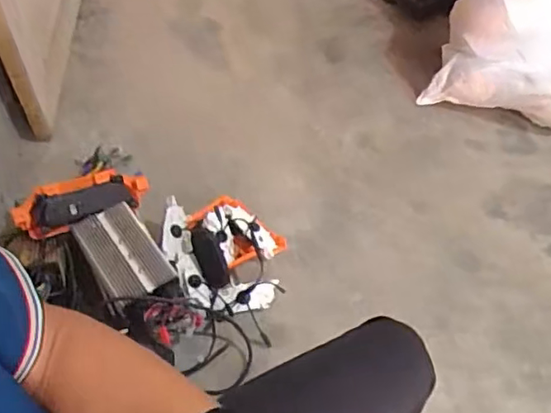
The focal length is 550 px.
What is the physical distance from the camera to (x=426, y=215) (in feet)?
4.31

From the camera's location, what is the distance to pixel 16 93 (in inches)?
51.90

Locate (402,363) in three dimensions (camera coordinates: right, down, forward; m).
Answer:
(0.141, 0.175, 0.608)

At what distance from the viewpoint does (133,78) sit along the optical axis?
5.611 feet

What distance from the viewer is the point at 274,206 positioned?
146.9 cm

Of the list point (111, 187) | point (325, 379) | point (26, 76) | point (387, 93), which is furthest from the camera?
point (387, 93)

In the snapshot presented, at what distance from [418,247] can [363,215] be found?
15.1 centimetres

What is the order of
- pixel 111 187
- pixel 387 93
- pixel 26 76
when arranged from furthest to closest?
pixel 387 93, pixel 26 76, pixel 111 187

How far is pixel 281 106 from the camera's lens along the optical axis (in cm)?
165.9

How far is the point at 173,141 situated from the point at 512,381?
3.682 ft

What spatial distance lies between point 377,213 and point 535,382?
0.49 m

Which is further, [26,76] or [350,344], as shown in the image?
[26,76]

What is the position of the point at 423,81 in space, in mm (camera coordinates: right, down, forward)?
(486, -411, 1799)

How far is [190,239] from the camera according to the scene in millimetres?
1203

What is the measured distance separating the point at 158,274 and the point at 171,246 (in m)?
0.12

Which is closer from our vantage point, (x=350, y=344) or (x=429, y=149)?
(x=350, y=344)

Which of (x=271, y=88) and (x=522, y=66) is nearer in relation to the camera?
(x=522, y=66)

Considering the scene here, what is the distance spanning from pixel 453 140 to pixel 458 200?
0.21 metres

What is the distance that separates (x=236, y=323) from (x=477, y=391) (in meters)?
0.49

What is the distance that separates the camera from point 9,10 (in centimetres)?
125.4

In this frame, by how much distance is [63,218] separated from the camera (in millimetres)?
1103

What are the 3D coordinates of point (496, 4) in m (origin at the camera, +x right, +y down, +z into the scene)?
(0.534, -0.487, 1.316)

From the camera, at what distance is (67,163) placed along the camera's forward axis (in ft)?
4.61
